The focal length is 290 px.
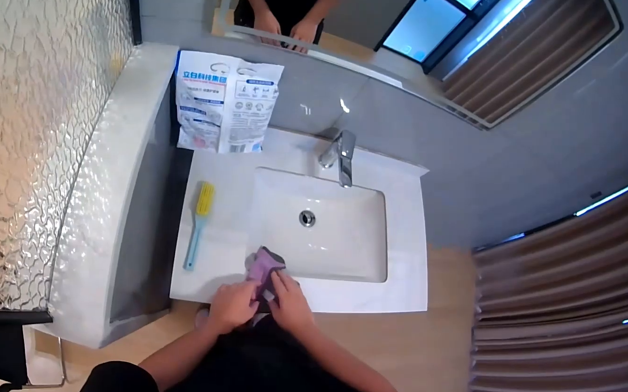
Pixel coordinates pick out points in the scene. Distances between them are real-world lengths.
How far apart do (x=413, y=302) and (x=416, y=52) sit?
275.6 cm

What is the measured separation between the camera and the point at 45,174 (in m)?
0.249

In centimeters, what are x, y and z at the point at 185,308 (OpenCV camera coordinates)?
(-63.5, 57.0, 127.9)

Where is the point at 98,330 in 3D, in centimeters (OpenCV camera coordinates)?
(-29.3, 18.9, 28.7)

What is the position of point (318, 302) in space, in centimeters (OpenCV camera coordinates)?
(1.9, 31.4, 81.5)

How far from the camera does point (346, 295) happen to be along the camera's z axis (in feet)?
2.711

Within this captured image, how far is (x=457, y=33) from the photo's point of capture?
7.321 ft

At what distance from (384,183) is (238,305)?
24.92 inches

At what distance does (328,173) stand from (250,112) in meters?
0.336

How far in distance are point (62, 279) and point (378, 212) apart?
0.882 metres

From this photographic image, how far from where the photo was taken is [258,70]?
0.599 meters

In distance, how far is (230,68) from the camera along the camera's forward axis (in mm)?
576

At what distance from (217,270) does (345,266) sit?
1.324 feet

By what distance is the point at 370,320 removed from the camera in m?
1.588

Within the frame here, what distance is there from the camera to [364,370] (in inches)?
16.67

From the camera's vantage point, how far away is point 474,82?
7.323 feet

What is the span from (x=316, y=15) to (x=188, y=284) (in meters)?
1.013

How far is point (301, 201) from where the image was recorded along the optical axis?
3.161ft
